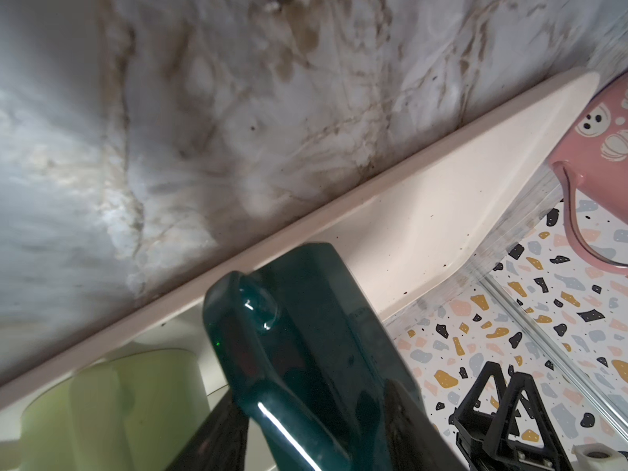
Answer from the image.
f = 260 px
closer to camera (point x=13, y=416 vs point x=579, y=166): Point x=13, y=416
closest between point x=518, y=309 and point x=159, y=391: Point x=159, y=391
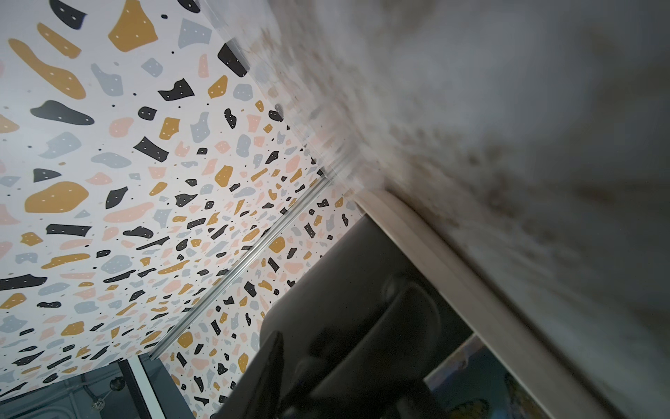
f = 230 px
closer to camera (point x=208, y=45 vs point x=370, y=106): Point x=370, y=106
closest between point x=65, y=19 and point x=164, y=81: Point x=65, y=19
